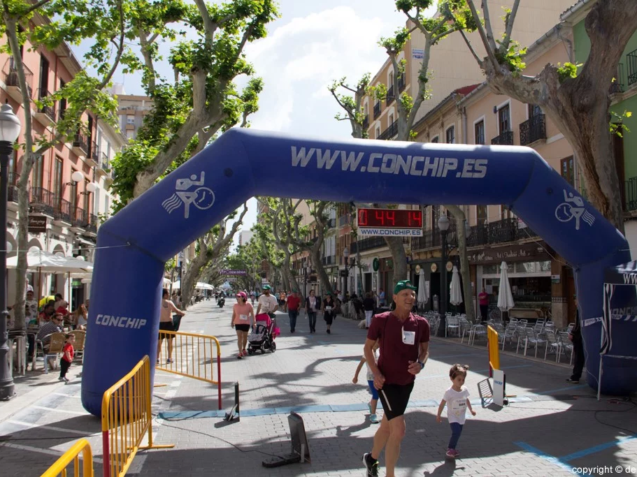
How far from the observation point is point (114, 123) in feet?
48.5

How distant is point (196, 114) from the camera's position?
13.0 m

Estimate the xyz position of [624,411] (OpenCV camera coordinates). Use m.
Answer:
(4.12, 2.33, 7.43)

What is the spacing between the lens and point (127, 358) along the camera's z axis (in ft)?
22.6

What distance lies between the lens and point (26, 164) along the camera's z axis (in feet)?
35.8

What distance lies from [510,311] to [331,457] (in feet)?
64.7

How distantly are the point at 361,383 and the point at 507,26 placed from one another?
7.95 m

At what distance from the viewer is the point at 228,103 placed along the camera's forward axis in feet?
49.3

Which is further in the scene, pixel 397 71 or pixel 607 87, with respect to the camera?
pixel 397 71

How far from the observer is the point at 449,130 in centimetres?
2943

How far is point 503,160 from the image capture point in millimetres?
7951

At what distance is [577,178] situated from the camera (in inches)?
755

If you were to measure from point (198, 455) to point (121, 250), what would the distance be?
271 cm

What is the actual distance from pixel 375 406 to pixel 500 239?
1817 centimetres

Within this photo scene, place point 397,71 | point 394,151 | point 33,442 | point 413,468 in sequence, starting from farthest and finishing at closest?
point 397,71
point 394,151
point 33,442
point 413,468

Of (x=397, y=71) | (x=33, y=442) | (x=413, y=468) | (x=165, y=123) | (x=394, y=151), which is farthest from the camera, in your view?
(x=397, y=71)

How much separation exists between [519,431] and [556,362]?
20.3ft

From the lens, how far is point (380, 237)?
39.0 m

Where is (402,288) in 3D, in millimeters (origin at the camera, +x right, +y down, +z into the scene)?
(749, 443, 4965)

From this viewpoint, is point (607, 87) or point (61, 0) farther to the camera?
point (61, 0)

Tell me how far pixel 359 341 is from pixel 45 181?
1482 centimetres

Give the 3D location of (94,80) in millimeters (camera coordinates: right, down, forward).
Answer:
(-5020, -3547, 12604)

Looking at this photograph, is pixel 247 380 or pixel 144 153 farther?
pixel 144 153
